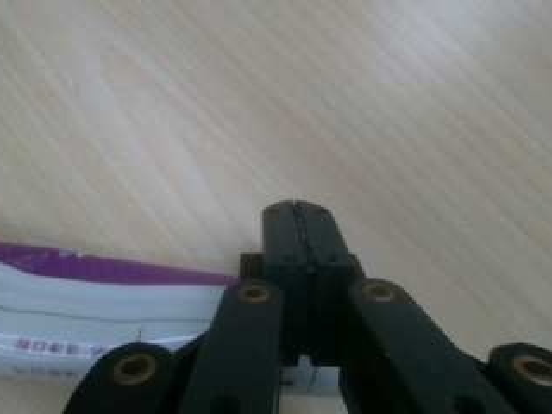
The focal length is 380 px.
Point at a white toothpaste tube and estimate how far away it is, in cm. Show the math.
Pixel: (47, 297)
Edges: (45, 374), (63, 251)
Size in the image = √((63 - 45)² + (374 - 251)²) = 124 px
Real size ≈ 3.0 cm
Distance from the camera = focal length · real size / size in the image = 380 · 3.0 / 124 = 9.2 cm
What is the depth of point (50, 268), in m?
0.094
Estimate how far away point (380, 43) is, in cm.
17.3
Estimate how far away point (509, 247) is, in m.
0.154
